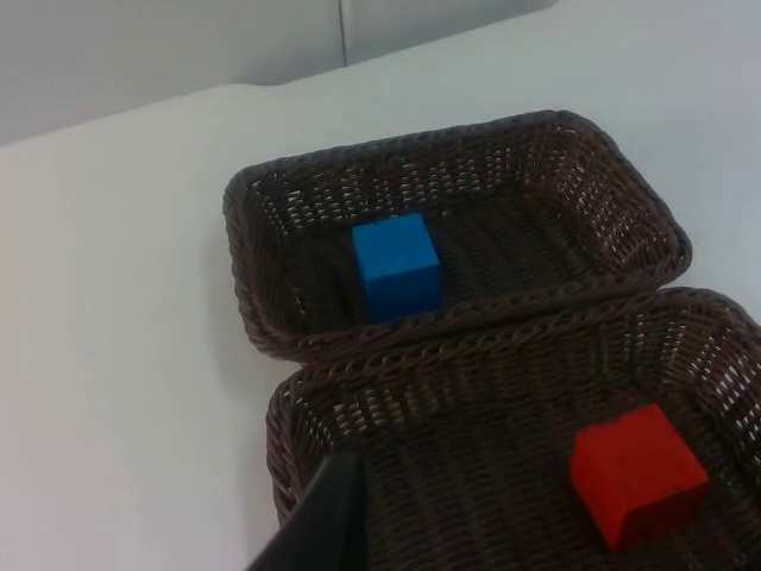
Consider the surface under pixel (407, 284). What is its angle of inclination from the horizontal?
approximately 89°
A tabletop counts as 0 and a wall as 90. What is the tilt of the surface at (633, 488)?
approximately 5°
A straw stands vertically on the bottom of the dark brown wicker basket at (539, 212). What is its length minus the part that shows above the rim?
approximately 2 inches
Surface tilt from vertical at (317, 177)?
approximately 18°
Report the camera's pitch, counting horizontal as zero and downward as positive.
approximately 46°
